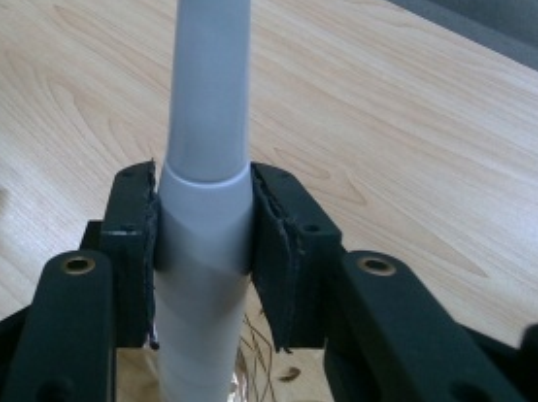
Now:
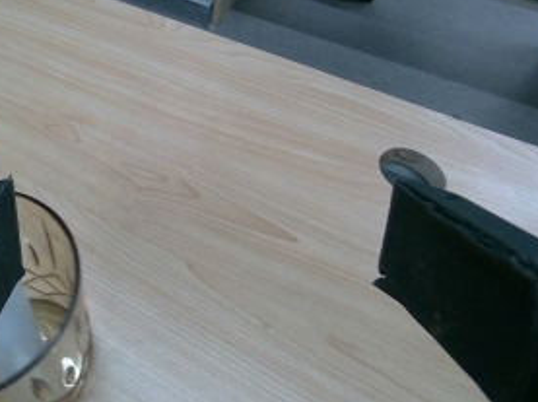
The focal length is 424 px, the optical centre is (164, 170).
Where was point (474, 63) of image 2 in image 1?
out of view
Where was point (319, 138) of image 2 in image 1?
[509, 147]
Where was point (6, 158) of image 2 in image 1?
[143, 127]
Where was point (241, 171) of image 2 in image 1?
[416, 178]
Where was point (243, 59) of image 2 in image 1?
[413, 32]
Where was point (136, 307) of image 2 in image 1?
hidden
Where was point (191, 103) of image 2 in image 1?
[353, 83]
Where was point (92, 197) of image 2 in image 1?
hidden
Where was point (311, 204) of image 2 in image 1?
[502, 231]
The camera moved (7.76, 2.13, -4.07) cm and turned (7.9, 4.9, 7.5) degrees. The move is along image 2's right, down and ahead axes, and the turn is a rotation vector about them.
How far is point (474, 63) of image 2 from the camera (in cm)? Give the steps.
Same point in image 1: out of view, so can't triangulate
Depth: about 138.2 cm
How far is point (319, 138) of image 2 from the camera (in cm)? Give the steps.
Same point in image 1: (509, 147)
Lens distortion: small
With the camera's turn undone = (509, 147) rotated by (-7.9, -4.9, -7.5) degrees = (449, 165)
Shift in x = 449 - 319 = 130 px
Pixels from centre = 449 - 164 = 285 px
Depth = (focal length * move right - pixels from centre * move ahead) / shift = (424 * 7.76 - 285 * (-4.07)) / 130 = (3290.24 - (-1159.95)) / 130 = 4450.19 / 130 = 34.2 cm
